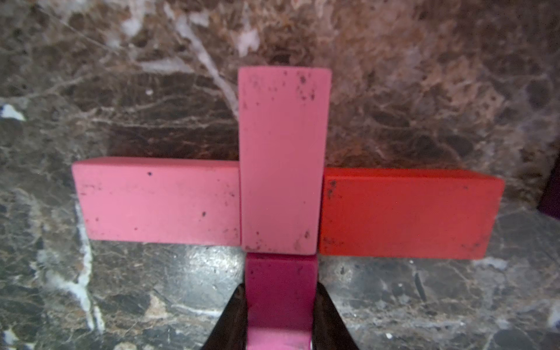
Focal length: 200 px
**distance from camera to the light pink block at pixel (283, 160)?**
6.6 cm

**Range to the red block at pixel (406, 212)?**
6.9 cm

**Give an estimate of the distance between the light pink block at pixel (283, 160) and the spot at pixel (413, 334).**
11.1 cm

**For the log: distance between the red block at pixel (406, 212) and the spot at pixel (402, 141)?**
2.6 cm

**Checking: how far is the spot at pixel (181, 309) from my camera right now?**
10.3 cm

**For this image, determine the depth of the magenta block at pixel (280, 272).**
7.8 cm

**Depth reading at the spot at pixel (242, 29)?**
7.0 cm

